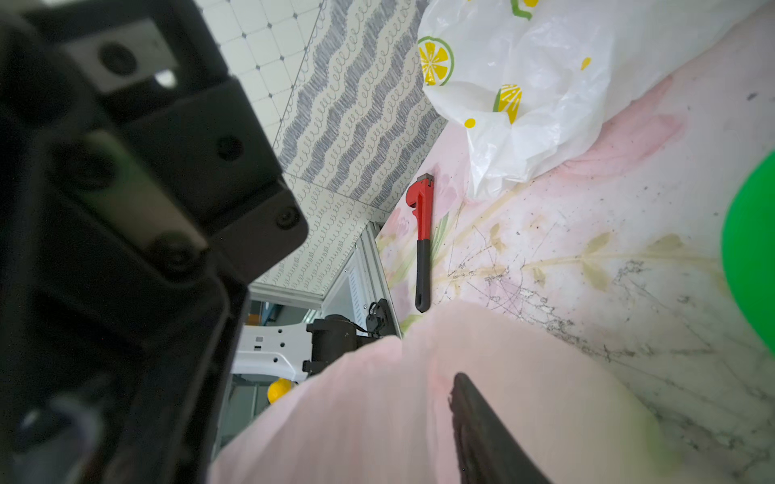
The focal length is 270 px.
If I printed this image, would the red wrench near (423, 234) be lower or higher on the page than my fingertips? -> In the image, the red wrench near (423, 234) appears higher than the fingertips.
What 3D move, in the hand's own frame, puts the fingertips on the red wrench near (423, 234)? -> Using the gripper's own axes, the move from the fingertips to the red wrench near (423, 234) is 2.4 in to the right, 4.3 in down and 13.5 in forward.
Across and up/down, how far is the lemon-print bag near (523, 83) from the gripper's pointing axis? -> Go 6.1 in to the right and 3.8 in up.
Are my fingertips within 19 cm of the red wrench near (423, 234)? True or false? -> False
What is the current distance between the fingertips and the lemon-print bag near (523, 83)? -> 13.2 in in a straight line.
